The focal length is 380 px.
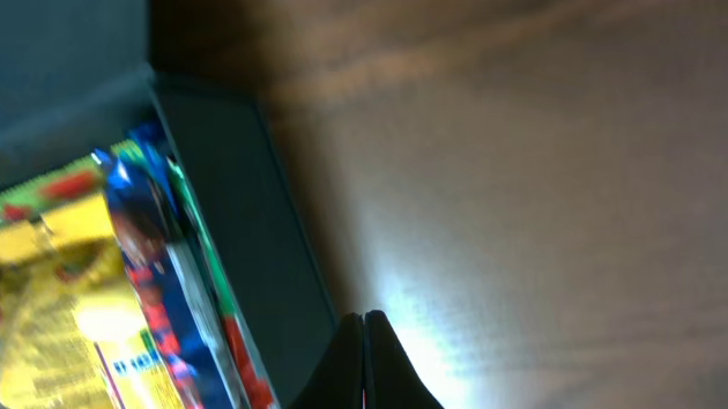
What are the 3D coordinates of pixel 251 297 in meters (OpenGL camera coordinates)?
(-0.045, -0.037, -0.150)

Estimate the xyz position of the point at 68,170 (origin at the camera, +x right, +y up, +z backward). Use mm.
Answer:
(-172, 20, -214)

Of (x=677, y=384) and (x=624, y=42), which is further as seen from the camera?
(x=677, y=384)

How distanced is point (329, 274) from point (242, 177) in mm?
84

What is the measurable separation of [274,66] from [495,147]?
125 mm

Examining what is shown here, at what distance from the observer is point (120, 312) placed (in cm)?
16.2

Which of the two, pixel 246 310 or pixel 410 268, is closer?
pixel 246 310

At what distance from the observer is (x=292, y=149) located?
21.0cm

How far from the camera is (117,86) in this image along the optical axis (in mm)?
134

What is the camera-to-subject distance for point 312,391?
0.200 ft

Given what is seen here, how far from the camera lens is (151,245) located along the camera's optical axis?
0.173 metres

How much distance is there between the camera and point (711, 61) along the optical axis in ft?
0.550

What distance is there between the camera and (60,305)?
18.7 centimetres

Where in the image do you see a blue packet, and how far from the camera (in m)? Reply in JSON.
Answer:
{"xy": [148, 252], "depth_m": 0.172}

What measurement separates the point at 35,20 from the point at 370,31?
14.9cm

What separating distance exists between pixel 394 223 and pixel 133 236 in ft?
0.428

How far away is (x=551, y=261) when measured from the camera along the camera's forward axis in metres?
0.198

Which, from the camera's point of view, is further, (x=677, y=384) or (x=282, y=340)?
(x=677, y=384)
